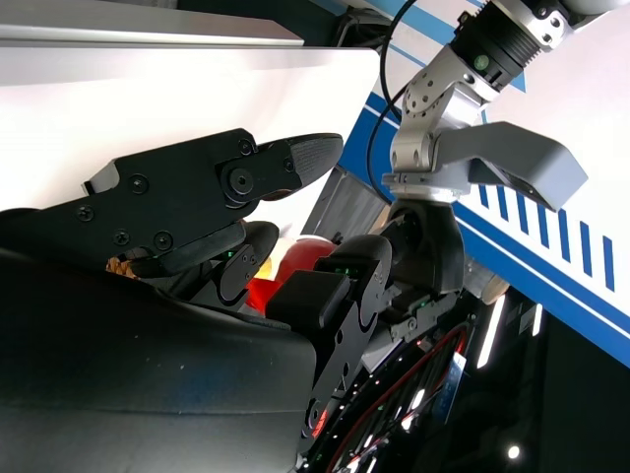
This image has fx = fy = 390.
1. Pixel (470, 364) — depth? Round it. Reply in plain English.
Maybe 13 ft.
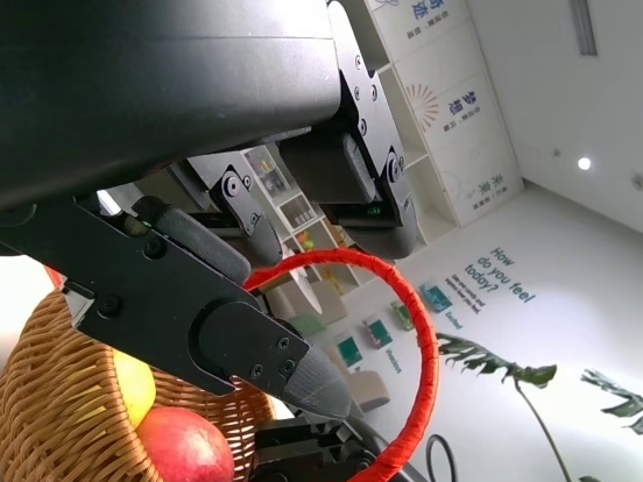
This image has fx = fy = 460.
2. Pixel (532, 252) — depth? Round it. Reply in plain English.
Maybe 12 ft.
